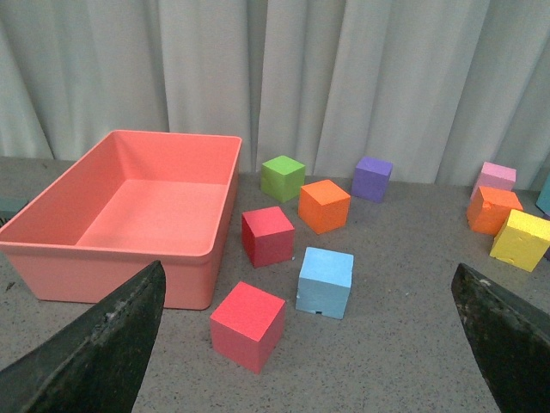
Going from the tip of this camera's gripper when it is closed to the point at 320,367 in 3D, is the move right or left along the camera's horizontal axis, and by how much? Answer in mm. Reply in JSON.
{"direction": "right", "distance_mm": 41}

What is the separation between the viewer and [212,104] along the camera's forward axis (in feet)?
2.240

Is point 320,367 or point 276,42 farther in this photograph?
point 276,42

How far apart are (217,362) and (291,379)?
0.082m

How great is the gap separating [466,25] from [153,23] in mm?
549

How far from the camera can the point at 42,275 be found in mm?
398

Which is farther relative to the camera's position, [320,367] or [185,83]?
[185,83]

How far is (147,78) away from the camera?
2.186 feet

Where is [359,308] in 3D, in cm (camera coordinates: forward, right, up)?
(44.9, 11.2, -12.7)

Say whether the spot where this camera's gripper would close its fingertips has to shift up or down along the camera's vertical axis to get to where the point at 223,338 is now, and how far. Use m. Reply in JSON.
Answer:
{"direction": "down", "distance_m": 0.116}

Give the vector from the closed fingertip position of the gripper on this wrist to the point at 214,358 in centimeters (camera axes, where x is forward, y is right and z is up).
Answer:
(27.7, -7.7, -14.4)

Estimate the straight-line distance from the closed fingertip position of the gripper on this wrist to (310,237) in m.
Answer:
0.469

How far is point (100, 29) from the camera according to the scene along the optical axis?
59.8cm

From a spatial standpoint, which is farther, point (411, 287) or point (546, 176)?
point (546, 176)

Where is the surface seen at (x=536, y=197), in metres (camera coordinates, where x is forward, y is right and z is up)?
(0.730, 0.563, 0.030)

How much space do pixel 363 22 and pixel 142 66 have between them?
16.30 inches

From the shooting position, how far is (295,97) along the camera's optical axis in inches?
26.07

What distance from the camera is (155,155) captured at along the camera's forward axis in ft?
2.187

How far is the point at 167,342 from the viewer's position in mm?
392

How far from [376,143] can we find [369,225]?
20.8 centimetres

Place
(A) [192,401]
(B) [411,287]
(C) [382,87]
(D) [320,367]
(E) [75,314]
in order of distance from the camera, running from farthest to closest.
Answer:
(C) [382,87], (B) [411,287], (E) [75,314], (D) [320,367], (A) [192,401]

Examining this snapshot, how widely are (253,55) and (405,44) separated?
0.908 ft

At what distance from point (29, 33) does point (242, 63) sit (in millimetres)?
409

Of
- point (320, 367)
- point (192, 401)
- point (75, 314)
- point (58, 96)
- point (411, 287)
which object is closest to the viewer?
point (192, 401)

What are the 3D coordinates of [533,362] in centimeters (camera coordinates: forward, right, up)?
(7.2, 5.5, -3.2)

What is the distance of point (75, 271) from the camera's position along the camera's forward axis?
39.0 centimetres

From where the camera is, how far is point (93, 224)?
0.565 meters
